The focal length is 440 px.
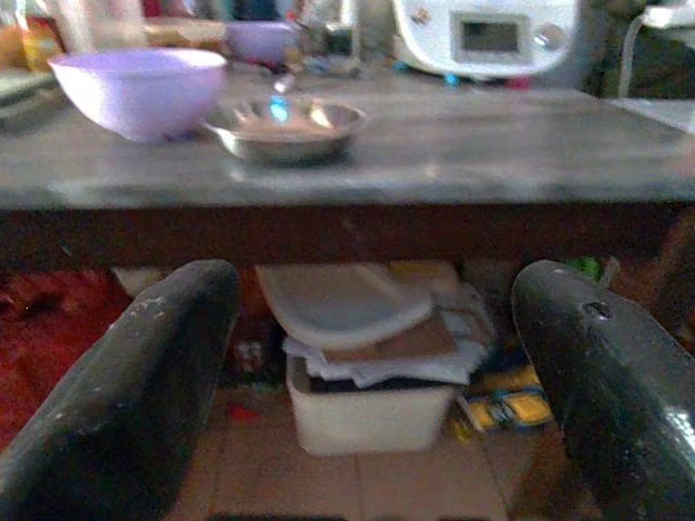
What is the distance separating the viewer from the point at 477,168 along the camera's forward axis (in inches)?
13.77

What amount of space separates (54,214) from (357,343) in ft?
1.75

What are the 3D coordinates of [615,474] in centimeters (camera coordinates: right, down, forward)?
(3.9, 3.2, 6.5)

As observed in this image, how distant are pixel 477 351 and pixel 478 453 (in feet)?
0.90

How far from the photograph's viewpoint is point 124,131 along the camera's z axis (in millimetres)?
370

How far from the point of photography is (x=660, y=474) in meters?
0.06

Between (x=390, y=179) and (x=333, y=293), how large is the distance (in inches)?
20.76

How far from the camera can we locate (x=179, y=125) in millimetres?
373

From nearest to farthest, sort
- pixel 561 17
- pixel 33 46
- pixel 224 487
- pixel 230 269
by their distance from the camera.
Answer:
pixel 230 269
pixel 33 46
pixel 561 17
pixel 224 487

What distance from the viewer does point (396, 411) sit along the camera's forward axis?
0.80m

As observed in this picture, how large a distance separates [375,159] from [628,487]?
32.5 centimetres

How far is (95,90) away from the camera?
0.34 meters

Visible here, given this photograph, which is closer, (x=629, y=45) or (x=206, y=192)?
(x=206, y=192)

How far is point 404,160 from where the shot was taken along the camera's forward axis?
0.36 metres

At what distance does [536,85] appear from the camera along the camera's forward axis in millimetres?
671

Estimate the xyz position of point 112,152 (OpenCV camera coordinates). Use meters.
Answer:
(-0.207, -0.092, 0.367)

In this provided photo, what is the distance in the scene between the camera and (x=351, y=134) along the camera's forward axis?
13.66 inches

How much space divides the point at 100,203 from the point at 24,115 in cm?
25.1

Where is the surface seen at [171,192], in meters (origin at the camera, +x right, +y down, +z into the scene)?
(-0.134, -0.050, 0.314)

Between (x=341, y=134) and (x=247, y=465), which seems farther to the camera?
(x=247, y=465)

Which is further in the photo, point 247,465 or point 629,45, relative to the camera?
point 247,465

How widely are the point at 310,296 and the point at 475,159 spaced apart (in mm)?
525

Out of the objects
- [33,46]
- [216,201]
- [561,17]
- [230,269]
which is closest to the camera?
[230,269]
